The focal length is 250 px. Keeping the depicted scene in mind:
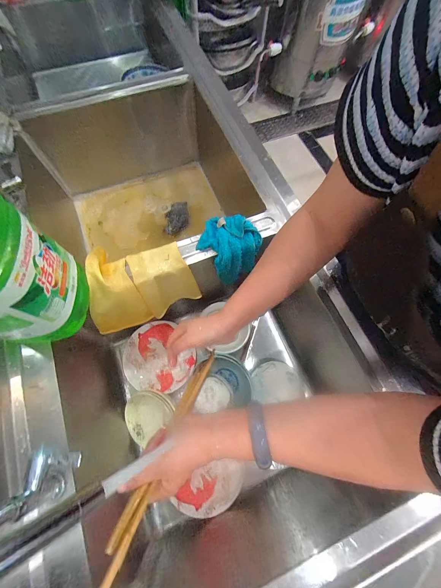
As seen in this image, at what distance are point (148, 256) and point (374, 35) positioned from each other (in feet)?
8.16

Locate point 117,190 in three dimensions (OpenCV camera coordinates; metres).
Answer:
(-0.379, -0.379, 0.902)

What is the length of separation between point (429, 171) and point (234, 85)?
193.5 cm

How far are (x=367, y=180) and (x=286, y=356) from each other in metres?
0.56

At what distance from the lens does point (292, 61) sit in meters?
1.71

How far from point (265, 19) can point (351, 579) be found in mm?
2245

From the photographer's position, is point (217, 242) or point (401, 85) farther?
point (217, 242)

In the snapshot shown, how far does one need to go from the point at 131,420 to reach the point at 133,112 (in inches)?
36.37

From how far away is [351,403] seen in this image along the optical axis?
0.28m

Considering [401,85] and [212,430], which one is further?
[212,430]

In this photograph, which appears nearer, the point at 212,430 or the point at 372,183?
the point at 372,183

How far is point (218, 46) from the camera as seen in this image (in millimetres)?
1443

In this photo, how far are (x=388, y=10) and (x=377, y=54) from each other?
2.55 meters

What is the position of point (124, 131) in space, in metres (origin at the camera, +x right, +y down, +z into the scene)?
(-0.337, -0.571, 0.865)

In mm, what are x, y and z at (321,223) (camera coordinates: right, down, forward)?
(140, -98, 343)

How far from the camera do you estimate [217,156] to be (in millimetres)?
837

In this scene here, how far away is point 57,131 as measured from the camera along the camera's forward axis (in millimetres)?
768

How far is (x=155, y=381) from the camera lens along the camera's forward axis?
2.235 ft

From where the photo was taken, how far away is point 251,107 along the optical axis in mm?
1856

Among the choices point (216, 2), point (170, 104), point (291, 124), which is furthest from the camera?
point (291, 124)

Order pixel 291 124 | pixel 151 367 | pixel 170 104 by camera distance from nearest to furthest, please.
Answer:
pixel 151 367
pixel 170 104
pixel 291 124

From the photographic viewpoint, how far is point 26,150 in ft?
2.24

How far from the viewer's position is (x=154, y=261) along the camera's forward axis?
499 millimetres
